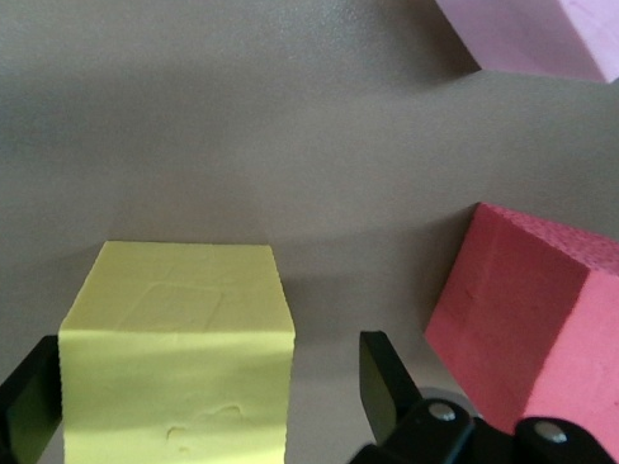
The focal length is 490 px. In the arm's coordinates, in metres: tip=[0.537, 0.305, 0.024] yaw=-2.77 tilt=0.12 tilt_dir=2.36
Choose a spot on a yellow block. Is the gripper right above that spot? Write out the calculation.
Yellow block: pixel (174, 358)
Where the gripper would land: (215, 341)
Offset right in the image ≈ -0.011 m
Offset up in the image ≈ 0.017 m, after correcting for the viewing angle (in raw pixels, the point is below the landing spot)
Image right, in the arm's axes = (cos(yaw), sin(yaw)) = (cos(-2.77), sin(-2.77)) = (-0.932, -0.363)
Image up, in the arm's axes = (-sin(yaw), cos(yaw)) = (0.363, -0.932)
Move = offset right × image right + offset up × image up = -0.011 × (-0.932, -0.363) + 0.017 × (0.363, -0.932) = (0.016, -0.012) m
New position = tip + move = (0.537, 0.305) + (0.016, -0.012) = (0.553, 0.293) m
Length of the move = √(0.016² + (-0.012)²) = 0.02000 m
Lined up (within 0.02 m)? 0.02000 ≥ 0.02, so no
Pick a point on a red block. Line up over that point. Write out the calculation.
Red block: pixel (549, 313)
Where the gripper would land: (215, 341)
Offset right in the image ≈ 0.099 m
Offset up in the image ≈ 0.018 m
Image right, in the arm's axes = (cos(yaw), sin(yaw)) = (cos(-2.77), sin(-2.77)) = (-0.932, -0.363)
Image up, in the arm's axes = (-sin(yaw), cos(yaw)) = (0.363, -0.932)
Move = offset right × image right + offset up × image up = 0.099 × (-0.932, -0.363) + 0.018 × (0.363, -0.932) = (-0.086, -0.053) m
New position = tip + move = (0.537, 0.305) + (-0.086, -0.053) = (0.451, 0.252) m
Length of the move = √((-0.086)² + (-0.053)²) = 0.101 m
Lined up to begin with (within 0.02 m)? 0.101 ≥ 0.02, so no
